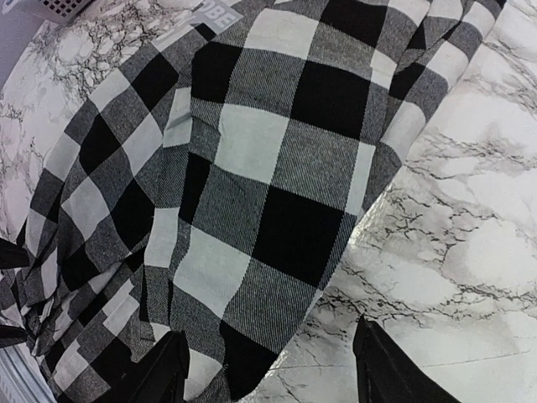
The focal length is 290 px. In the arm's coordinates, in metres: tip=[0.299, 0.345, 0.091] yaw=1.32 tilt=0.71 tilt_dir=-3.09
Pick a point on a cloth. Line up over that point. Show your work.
Cloth: pixel (205, 189)
Spot straight below the gripper: (285, 322)
Gap right in the picture: about -0.045 m
Gap up in the picture: about 0.072 m
Picture right, in the arm's axes = (cos(yaw), sin(yaw)) = (cos(1.32), sin(1.32)) = (0.248, 0.969)
Picture up, in the arm's axes = (-sin(yaw), cos(yaw)) = (-0.969, 0.248)
Move = gap right * picture right + gap up * picture up = -0.045 * (0.248, 0.969) + 0.072 * (-0.969, 0.248) = (-0.081, -0.026) m
New position = tip + move = (0.299, 0.345) + (-0.081, -0.026) = (0.218, 0.319) m
Distance to move = sqrt((-0.081)^2 + (-0.026)^2) = 0.085 m
Lined up before moving (within 0.02 m)? 0.085 >= 0.02, so no
